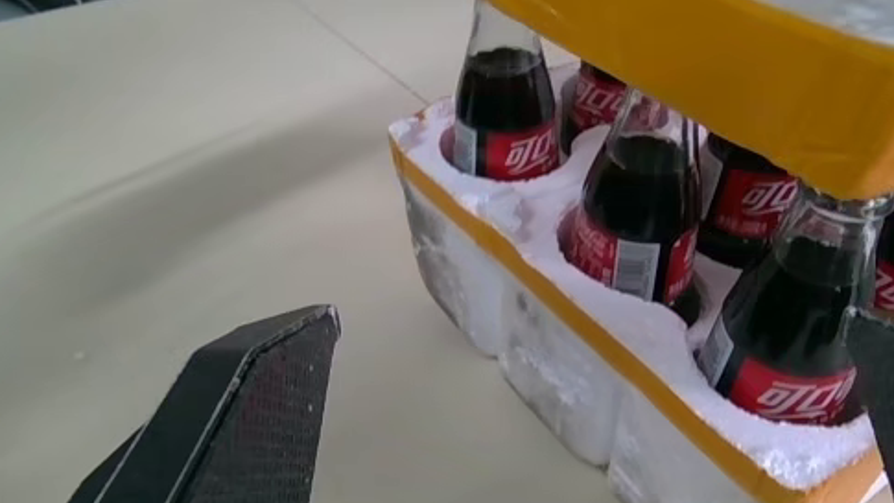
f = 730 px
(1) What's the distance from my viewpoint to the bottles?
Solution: 26.6 centimeters
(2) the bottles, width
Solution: 4.4 centimeters
